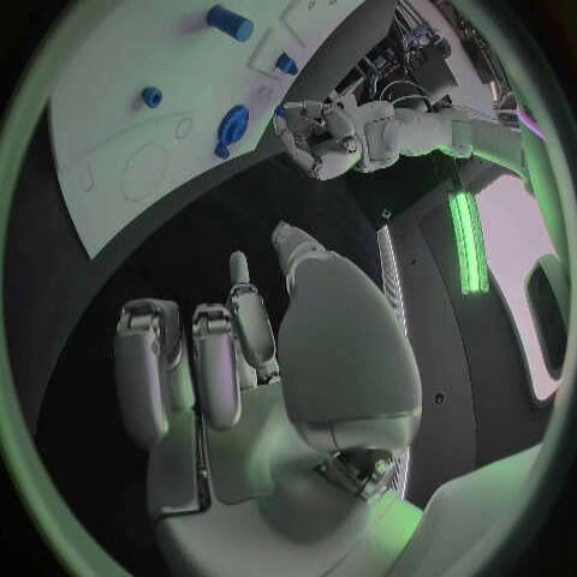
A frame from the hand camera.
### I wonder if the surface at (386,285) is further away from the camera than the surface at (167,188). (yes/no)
Yes

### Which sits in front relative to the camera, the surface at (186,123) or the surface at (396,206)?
The surface at (186,123)

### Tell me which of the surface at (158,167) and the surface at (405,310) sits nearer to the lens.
The surface at (158,167)

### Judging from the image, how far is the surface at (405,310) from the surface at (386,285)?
0.56 m

